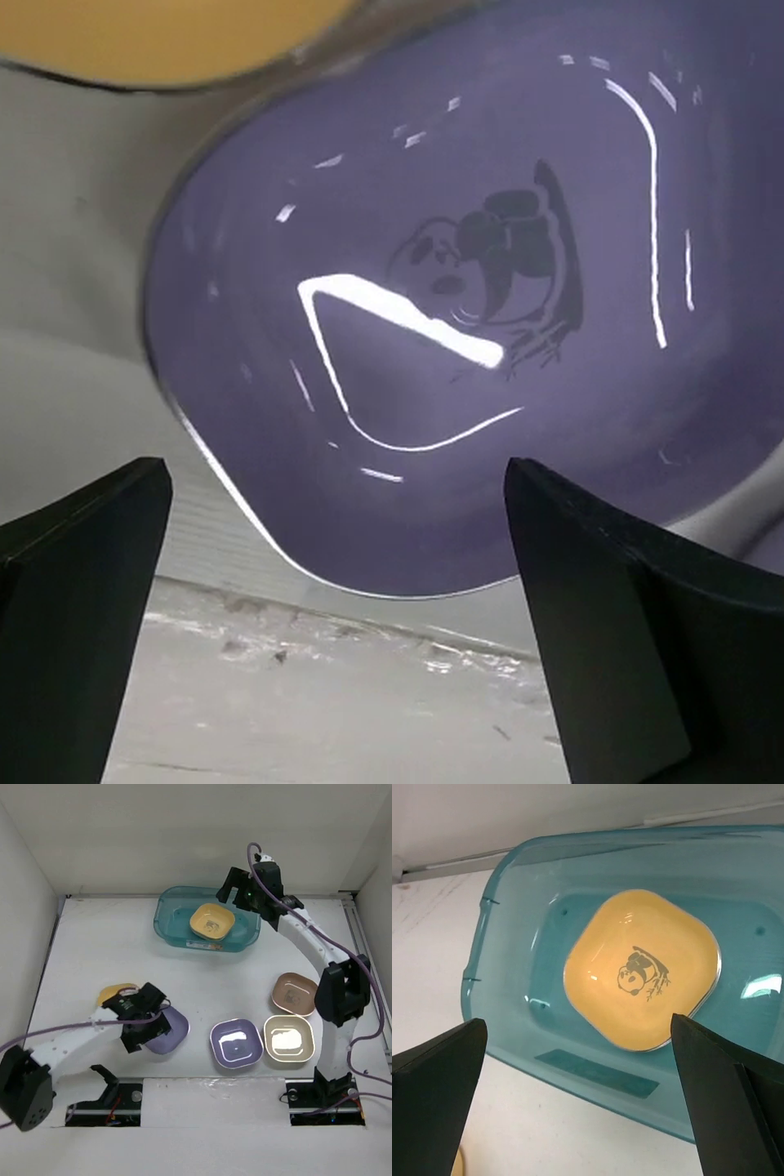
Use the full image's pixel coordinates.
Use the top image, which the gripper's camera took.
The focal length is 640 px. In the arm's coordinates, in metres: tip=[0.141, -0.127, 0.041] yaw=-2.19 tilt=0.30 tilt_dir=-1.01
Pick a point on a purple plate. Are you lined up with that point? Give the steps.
Purple plate: at (486, 294)
Where the gripper would land: (323, 387)
Error right in the picture ≈ 0.043 m
Error up in the picture ≈ 0.026 m
Picture right, in the arm's axes = (cos(yaw), sin(yaw)) = (cos(-2.19), sin(-2.19)) = (-0.580, -0.814)
Picture up, in the arm's axes = (-sin(yaw), cos(yaw)) = (0.814, -0.580)
Move = error right × picture right + error up × picture up = 0.043 × (-0.580, -0.814) + 0.026 × (0.814, -0.580) = (-0.004, -0.050) m
Target = tip + move = (0.141, -0.127) + (-0.004, -0.050) = (0.137, -0.177) m
Distance to move = √((-0.004)² + (-0.050)²) = 0.050 m
Lined up (within 0.02 m)? 0.050 ≥ 0.02, so no
